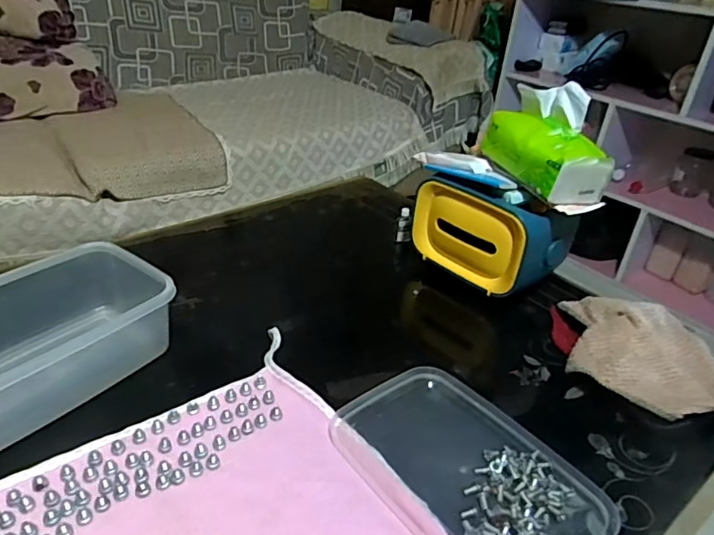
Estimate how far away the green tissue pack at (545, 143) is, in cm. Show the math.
Edge pixels: (480, 153), (606, 153)
True span ≈ 17.0 cm
Span in pixels = 606 − 480 = 126 px
Focal length ≈ 530 px
Distance from the camera = focal length × true span ÷ span in pixels = 530 × 17.0 ÷ 126 = 71.5 cm
